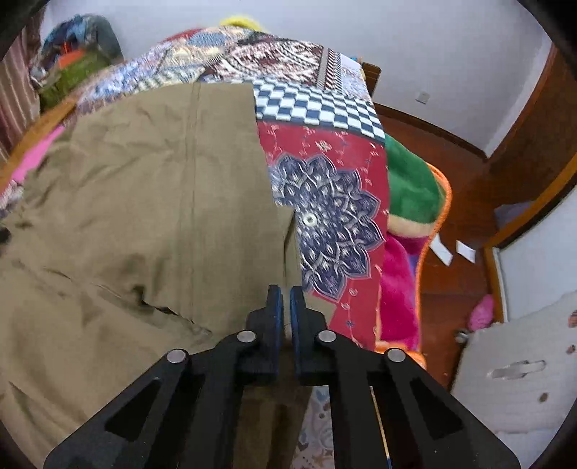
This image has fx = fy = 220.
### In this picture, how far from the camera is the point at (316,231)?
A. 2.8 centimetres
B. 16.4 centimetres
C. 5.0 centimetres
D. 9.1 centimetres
B

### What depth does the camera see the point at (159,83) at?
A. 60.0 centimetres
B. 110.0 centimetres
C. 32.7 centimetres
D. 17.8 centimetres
C

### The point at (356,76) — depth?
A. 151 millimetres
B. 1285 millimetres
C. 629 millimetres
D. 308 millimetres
D

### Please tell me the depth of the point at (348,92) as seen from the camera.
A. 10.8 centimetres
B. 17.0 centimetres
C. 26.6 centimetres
C

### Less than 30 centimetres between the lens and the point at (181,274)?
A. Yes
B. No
A

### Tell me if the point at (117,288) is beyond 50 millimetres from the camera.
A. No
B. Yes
B

